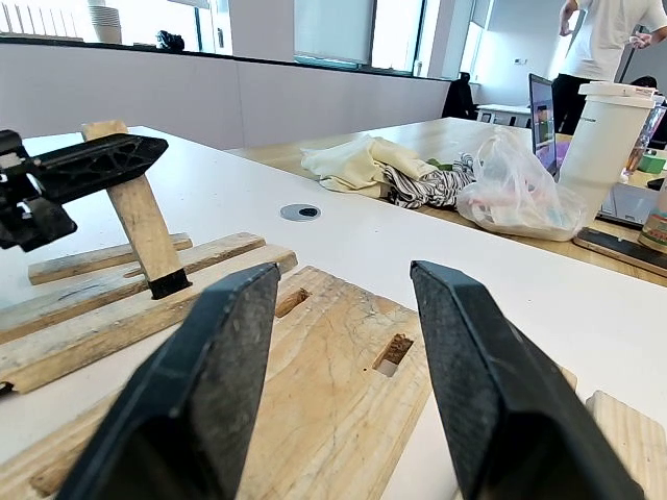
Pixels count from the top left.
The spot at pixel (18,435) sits 0.168m from the camera.
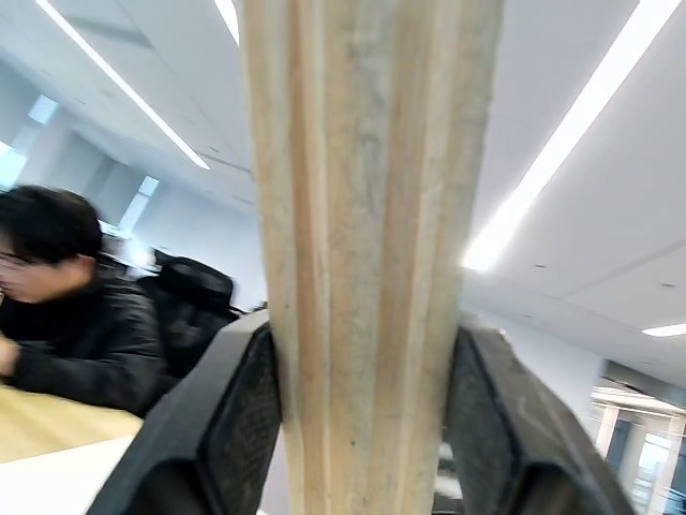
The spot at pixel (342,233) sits 0.067m from the camera.
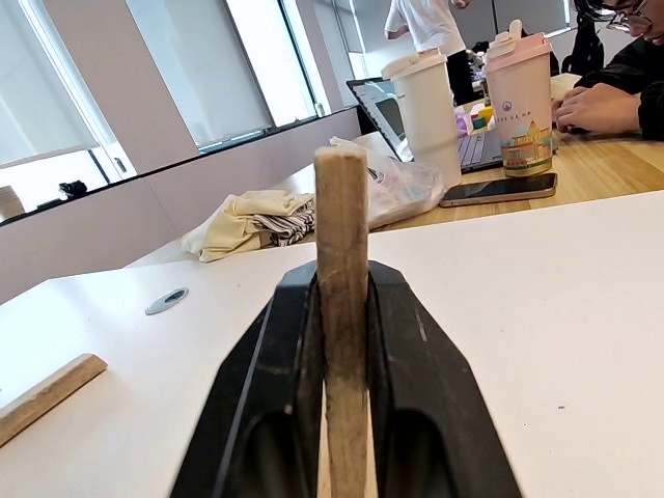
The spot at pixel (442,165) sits 0.530m from the camera.
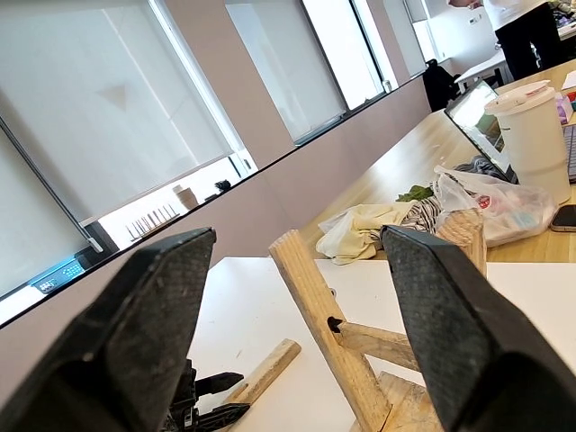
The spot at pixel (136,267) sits 0.066m from the camera.
